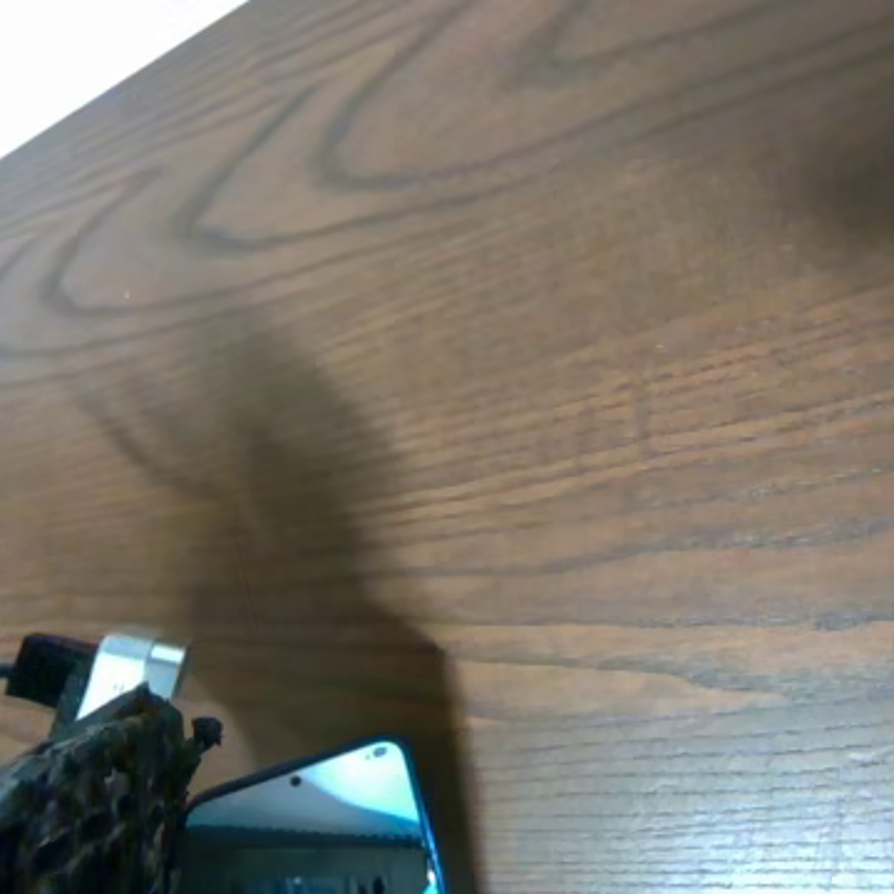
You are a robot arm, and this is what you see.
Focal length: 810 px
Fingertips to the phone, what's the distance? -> Roughly 0.22 m
